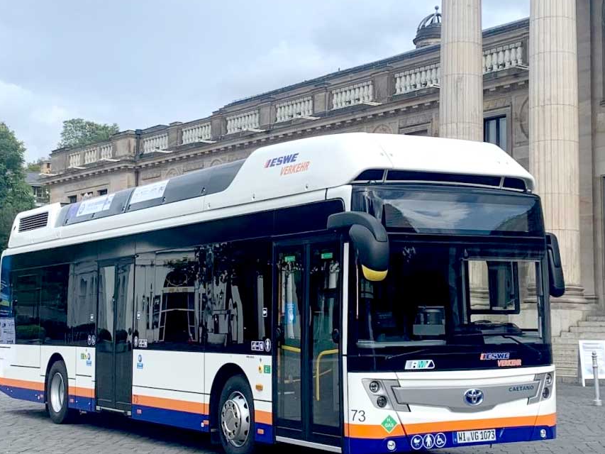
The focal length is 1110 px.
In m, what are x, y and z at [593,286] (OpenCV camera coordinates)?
(8.23, 1.70, 31.19)

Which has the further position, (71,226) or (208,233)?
(71,226)

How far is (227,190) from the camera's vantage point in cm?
1303

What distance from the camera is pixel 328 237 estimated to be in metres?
10.9

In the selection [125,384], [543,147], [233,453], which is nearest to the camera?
[233,453]

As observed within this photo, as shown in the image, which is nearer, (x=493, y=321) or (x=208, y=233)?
(x=493, y=321)

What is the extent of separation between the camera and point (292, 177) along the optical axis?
11700 mm

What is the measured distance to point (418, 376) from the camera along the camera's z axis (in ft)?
34.0

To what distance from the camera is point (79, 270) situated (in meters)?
16.6

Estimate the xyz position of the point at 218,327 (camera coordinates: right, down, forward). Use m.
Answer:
(-0.97, 1.15, 12.71)

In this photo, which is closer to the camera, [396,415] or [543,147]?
[396,415]

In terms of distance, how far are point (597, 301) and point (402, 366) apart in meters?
22.0

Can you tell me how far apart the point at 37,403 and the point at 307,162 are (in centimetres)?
1108

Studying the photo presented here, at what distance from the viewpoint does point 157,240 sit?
1442 cm

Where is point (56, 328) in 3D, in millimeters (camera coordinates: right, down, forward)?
(-3794, 1559, 17186)

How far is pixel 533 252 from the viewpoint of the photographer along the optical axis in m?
11.2

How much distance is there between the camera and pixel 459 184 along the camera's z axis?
37.0ft

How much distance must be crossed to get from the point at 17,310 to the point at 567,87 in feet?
49.5

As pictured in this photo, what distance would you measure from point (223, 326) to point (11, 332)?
294 inches

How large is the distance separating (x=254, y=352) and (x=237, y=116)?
109 ft

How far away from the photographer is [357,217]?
397 inches

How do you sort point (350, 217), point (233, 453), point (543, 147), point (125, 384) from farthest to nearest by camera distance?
point (543, 147), point (125, 384), point (233, 453), point (350, 217)

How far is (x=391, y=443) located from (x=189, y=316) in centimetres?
397
